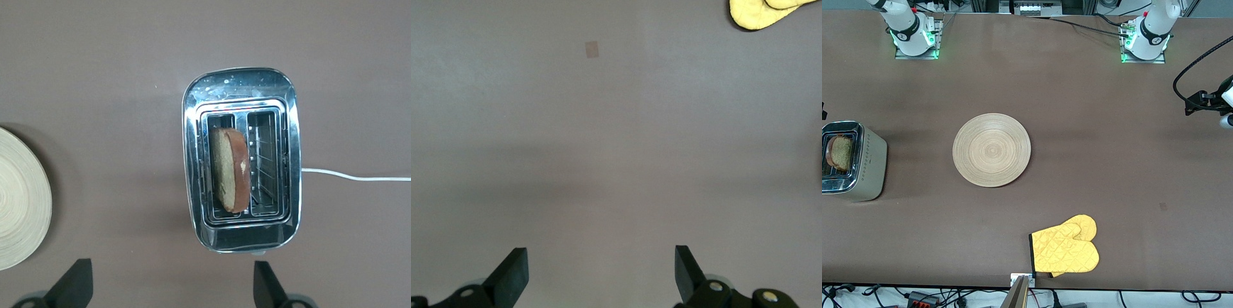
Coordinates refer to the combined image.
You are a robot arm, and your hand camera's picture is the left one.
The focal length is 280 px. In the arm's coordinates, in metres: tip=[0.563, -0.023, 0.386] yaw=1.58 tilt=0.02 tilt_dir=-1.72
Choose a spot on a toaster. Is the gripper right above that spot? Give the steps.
Toaster: at (240, 236)
Spot straight below the gripper: (188, 193)
Error right in the image: about 0.071 m
Error up in the image: about -0.059 m
Image right, in the arm's axes = (cos(yaw), sin(yaw)) = (cos(1.58), sin(1.58)) = (-0.009, 1.000)
Image up, in the arm's axes = (-sin(yaw), cos(yaw)) = (-1.000, -0.009)
Move = error right * image right + error up * image up = 0.071 * (-0.009, 1.000) + (-0.059) * (-1.000, -0.009) = (0.058, 0.072) m
Target = tip + move = (0.563, -0.023) + (0.058, 0.072) = (0.621, 0.049) m
Distance to move = sqrt(0.058^2 + 0.072^2) = 0.092 m
Lined up (within 0.02 m)? 0.092 >= 0.02, so no
